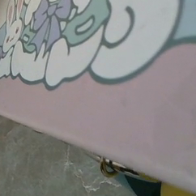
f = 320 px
spatial distance the tiny dark teal padlock at (x=144, y=189) to pixel (x=12, y=142) - 6.0 inches
farther of the tiny dark teal padlock at (x=144, y=189) and pixel (x=55, y=142) - pixel (x=55, y=142)
line length pixel (x=55, y=142) to pixel (x=40, y=91) - 5.6 inches
